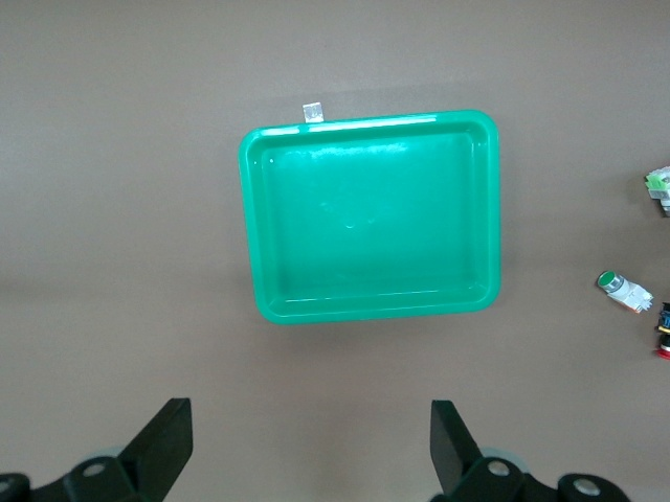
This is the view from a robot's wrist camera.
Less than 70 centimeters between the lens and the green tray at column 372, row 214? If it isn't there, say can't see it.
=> Yep
